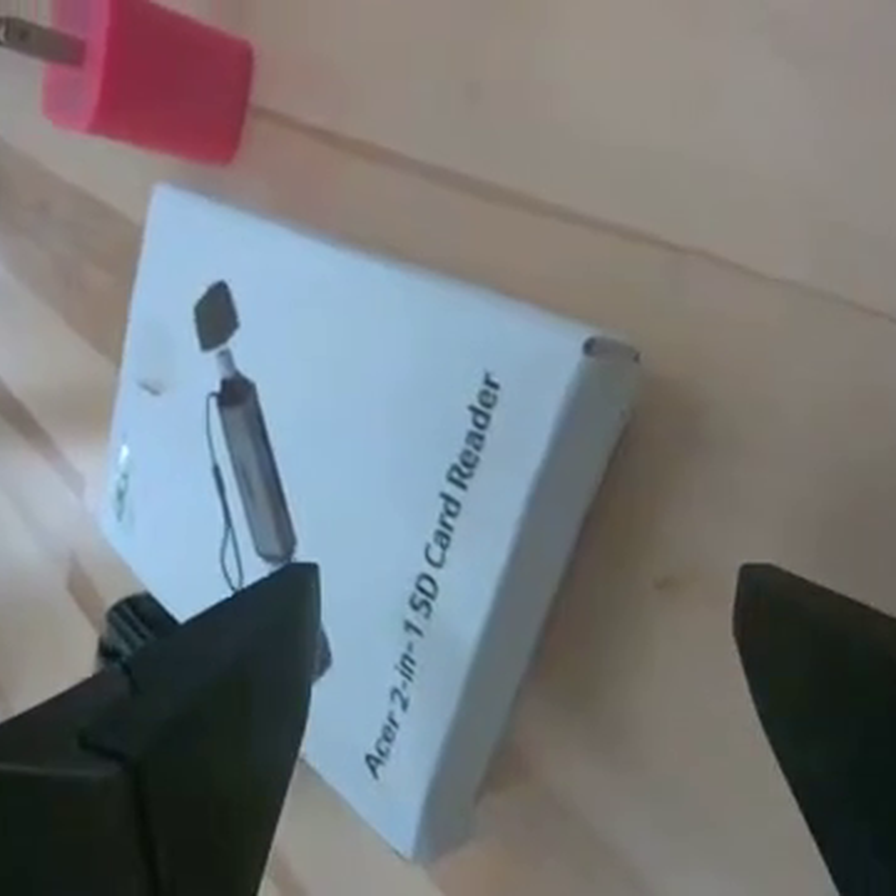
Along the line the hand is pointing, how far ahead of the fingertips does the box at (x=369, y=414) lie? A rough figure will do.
3 centimeters
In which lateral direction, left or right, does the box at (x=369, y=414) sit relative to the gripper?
left
